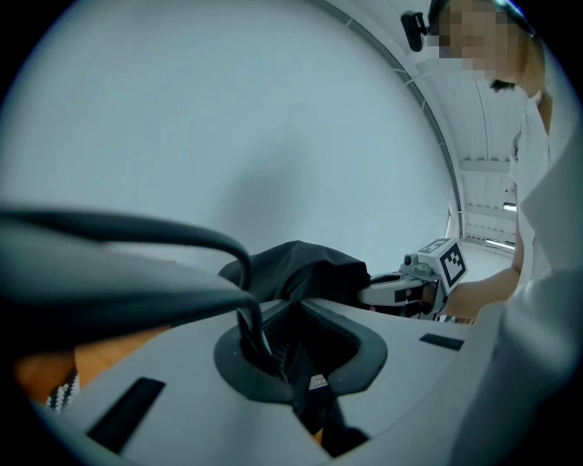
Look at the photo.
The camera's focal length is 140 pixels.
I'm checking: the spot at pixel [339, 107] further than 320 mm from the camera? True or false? true
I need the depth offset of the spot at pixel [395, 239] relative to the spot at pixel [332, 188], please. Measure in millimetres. Relative to the camera, the spot at pixel [395, 239] is deeper than the spot at pixel [332, 188] by 253 mm.
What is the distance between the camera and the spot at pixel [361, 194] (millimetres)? The camera sees the spot at pixel [361, 194] at a depth of 594 mm.
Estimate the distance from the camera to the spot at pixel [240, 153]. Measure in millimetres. The distance from the camera to the spot at pixel [240, 153] is 379 mm.
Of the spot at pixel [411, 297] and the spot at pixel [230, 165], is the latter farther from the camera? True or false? true
